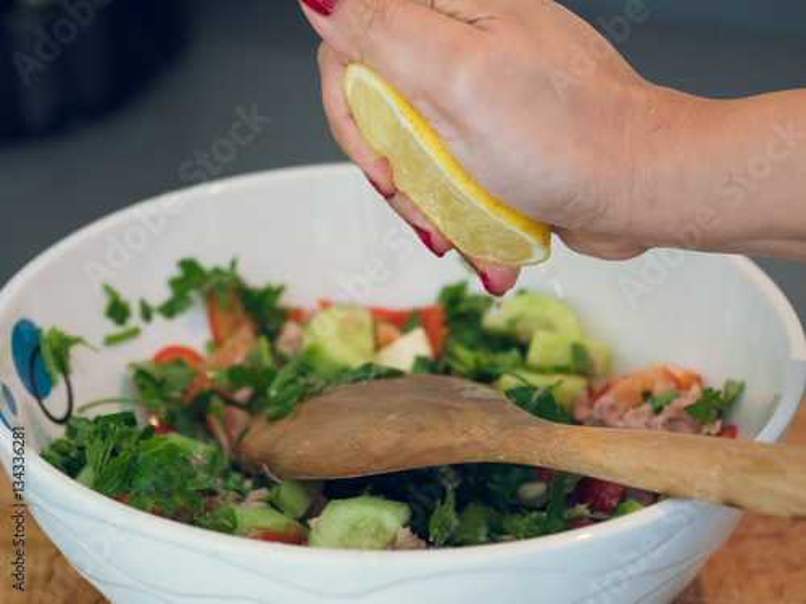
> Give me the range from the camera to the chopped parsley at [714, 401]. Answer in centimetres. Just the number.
47.7
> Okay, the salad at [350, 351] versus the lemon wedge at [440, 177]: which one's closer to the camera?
lemon wedge
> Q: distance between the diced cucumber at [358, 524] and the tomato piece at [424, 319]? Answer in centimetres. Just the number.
15.6
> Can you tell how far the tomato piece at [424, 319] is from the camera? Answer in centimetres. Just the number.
57.2
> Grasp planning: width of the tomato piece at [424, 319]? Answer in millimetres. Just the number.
21
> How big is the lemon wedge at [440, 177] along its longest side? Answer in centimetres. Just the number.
8.4
